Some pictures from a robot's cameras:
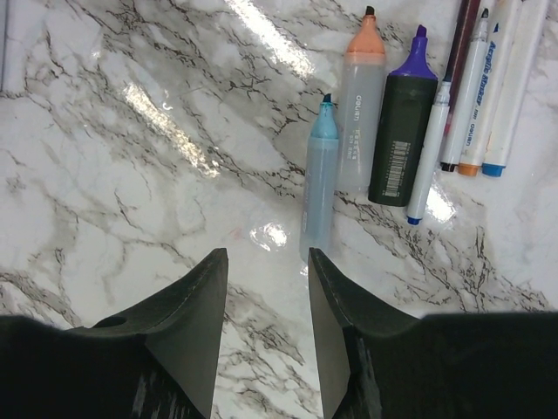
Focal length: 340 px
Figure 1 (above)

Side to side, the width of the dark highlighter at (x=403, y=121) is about 1 inch.
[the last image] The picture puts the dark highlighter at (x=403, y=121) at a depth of 8 inches.
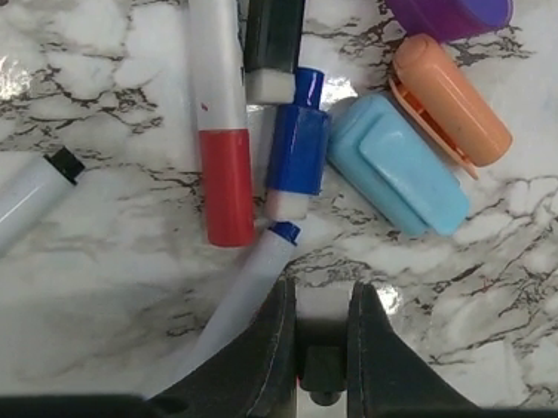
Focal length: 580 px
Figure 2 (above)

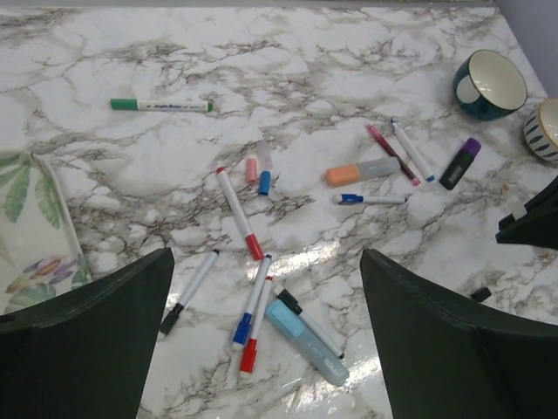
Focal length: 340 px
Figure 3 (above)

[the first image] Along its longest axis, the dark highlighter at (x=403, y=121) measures 4 inches.
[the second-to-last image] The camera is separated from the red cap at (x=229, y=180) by 6 inches.
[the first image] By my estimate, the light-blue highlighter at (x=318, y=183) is 8 inches from the camera.
